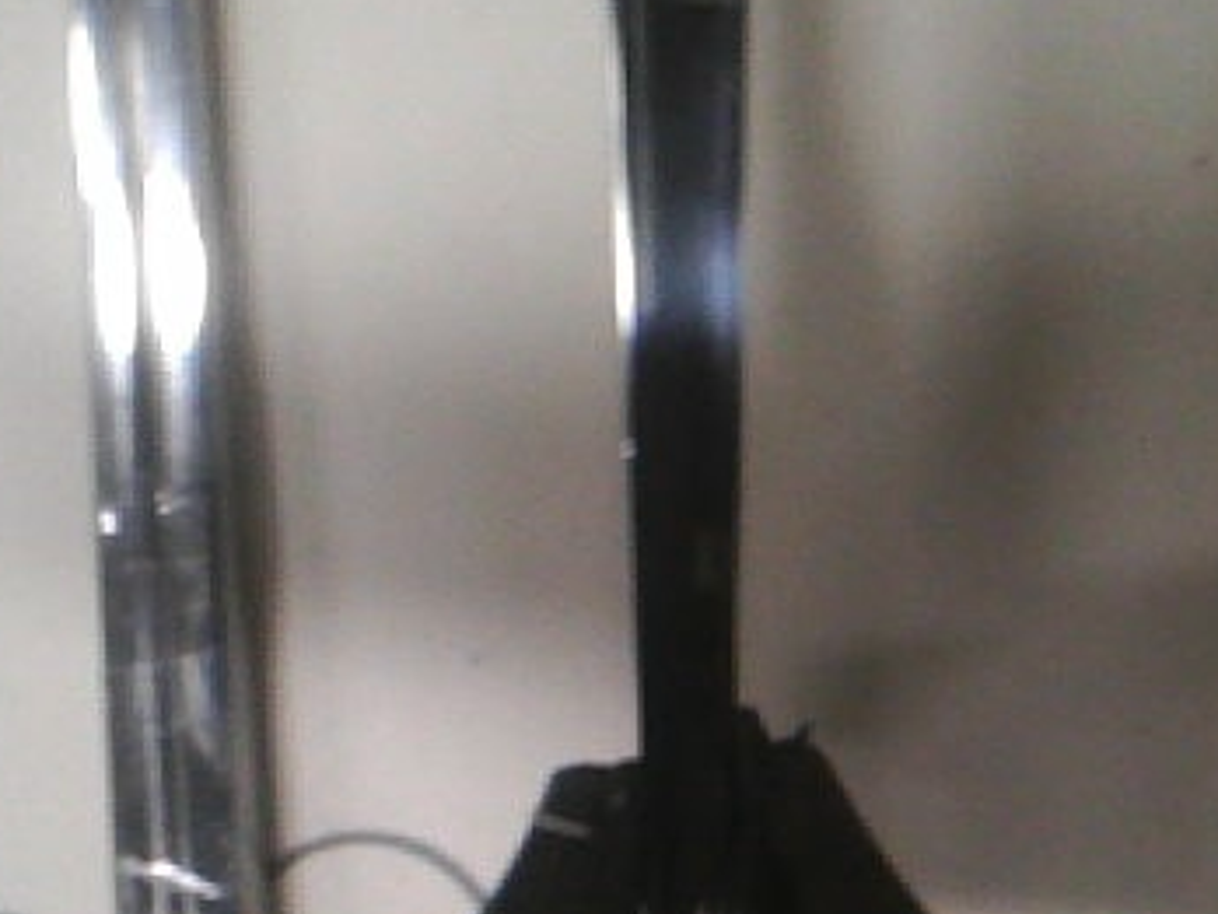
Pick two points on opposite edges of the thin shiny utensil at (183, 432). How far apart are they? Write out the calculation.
Real size ≈ 1.1 cm
Opposite edges: (96, 438), (232, 430)
Size in the image = √((232 − 96)² + (438 − 430)²) = 136 px
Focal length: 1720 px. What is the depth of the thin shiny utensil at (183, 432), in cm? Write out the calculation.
Distance from the camera = focal length × real size ÷ size in the image = 1720 × 1.1 ÷ 136 = 13.9 cm
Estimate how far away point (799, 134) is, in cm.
11.9
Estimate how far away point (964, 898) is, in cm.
13.7
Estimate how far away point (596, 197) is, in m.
0.123
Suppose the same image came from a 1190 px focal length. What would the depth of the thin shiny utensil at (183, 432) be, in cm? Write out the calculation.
Distance from the camera = focal length × real size ÷ size in the image = 1190 × 1.1 ÷ 136 = 9.6 cm
